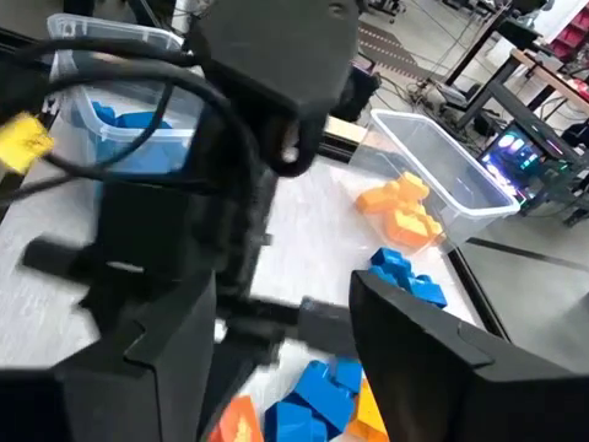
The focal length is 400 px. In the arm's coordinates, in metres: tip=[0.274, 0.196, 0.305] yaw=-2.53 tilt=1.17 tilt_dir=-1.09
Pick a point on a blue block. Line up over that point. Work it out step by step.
Blue block: at (317, 393)
Going straight down, the gripper lands: below the picture
Offset right in the picture: about 0.157 m
Offset up in the picture: about 0.102 m
Picture right, in the arm's axes = (cos(yaw), sin(yaw)) = (cos(-2.53), sin(-2.53)) = (-0.819, -0.574)
Picture up, in the arm's axes = (-sin(yaw), cos(yaw)) = (0.574, -0.819)
Move = offset right * picture right + offset up * picture up = 0.157 * (-0.819, -0.574) + 0.102 * (0.574, -0.819) = (-0.070, -0.174) m
Goal = tip + move = (0.274, 0.196) + (-0.070, -0.174) = (0.204, 0.022) m
Distance to move = sqrt((-0.070)^2 + (-0.174)^2) = 0.188 m
Lined up to begin with (within 0.02 m)? 0.188 >= 0.02, so no
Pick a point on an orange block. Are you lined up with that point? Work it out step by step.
Orange block: at (238, 424)
Going straight down, the gripper lands: below the picture
Offset right in the picture: about 0.070 m
Offset up in the picture: about 0.061 m
Picture right, in the arm's axes = (cos(yaw), sin(yaw)) = (cos(-2.53), sin(-2.53)) = (-0.819, -0.574)
Picture up, in the arm's axes = (-sin(yaw), cos(yaw)) = (0.574, -0.819)
Move = offset right * picture right + offset up * picture up = 0.070 * (-0.819, -0.574) + 0.061 * (0.574, -0.819) = (-0.022, -0.090) m
Goal = tip + move = (0.274, 0.196) + (-0.022, -0.090) = (0.252, 0.106) m
Distance to move = sqrt((-0.022)^2 + (-0.090)^2) = 0.093 m
Lined up (within 0.02 m)? 0.093 >= 0.02, so no
